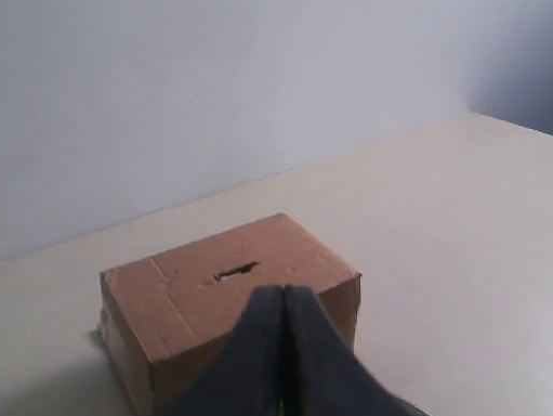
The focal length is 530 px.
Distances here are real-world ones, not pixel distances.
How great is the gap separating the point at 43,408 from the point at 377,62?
27.06 inches

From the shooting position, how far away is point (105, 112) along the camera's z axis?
0.665m

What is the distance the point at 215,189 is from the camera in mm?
812

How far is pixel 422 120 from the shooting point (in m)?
1.015

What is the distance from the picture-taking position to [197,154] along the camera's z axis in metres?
0.767

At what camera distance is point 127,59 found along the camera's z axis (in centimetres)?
64.9

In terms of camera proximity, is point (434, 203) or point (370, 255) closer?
point (370, 255)

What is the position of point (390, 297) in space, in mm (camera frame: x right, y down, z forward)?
(125, 98, 592)

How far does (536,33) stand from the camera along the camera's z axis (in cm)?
109.7

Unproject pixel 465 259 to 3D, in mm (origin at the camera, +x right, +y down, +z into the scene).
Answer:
(229, 62, 649)

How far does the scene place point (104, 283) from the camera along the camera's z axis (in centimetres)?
46.7

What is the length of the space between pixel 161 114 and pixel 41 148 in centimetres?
15.3

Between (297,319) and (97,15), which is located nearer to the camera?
(297,319)

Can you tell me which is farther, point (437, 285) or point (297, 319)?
point (437, 285)

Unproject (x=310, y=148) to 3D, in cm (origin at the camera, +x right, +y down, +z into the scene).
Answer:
(5.6, -9.9, 88.4)

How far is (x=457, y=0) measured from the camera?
3.020 ft

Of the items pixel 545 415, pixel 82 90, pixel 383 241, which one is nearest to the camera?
pixel 545 415

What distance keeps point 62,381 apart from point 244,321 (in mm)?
468

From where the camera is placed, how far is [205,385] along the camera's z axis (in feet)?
0.256

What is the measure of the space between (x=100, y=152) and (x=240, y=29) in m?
0.247

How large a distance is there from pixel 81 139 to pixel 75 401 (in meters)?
0.319

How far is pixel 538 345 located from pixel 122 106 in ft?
1.771

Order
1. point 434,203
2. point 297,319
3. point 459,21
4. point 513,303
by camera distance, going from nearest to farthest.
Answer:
1. point 297,319
2. point 513,303
3. point 434,203
4. point 459,21
